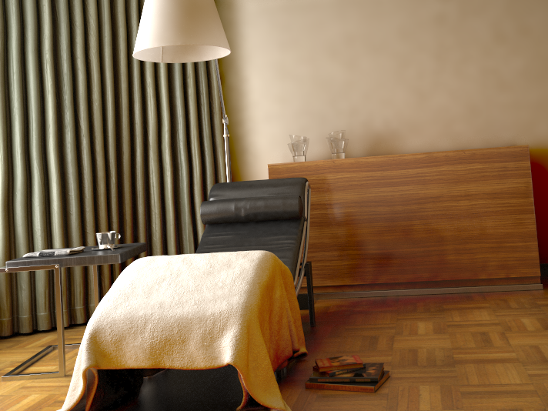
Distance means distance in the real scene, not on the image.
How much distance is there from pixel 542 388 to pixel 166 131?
2.93 m

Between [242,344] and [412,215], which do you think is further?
[412,215]

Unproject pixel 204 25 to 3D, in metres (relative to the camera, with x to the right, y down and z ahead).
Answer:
(-0.31, -0.80, 2.97)

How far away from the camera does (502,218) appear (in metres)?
4.22

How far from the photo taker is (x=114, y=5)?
440 cm

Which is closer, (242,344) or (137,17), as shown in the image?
(242,344)

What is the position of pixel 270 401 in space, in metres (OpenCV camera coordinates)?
(-0.01, 0.66, 2.42)

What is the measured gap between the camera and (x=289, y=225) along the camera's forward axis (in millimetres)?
3763

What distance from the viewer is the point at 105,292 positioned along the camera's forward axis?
172 inches

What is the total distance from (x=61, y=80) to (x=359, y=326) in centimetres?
231

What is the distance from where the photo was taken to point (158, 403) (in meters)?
2.67

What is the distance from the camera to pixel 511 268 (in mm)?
4232

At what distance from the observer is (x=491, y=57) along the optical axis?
4590mm

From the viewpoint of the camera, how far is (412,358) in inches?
117

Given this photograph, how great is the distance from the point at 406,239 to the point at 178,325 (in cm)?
224

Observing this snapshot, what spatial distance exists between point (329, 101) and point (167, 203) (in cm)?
135

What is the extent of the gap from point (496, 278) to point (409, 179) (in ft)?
2.67

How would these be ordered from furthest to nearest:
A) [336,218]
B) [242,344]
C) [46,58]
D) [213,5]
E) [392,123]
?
1. [392,123]
2. [336,218]
3. [46,58]
4. [213,5]
5. [242,344]

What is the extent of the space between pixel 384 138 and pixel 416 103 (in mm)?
339

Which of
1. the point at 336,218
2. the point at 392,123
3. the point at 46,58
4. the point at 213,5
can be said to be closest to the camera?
the point at 213,5

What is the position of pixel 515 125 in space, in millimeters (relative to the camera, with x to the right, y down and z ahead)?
(1665, -545, 4587)

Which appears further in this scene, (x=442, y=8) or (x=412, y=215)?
(x=442, y=8)

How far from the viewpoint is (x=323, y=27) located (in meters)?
4.82
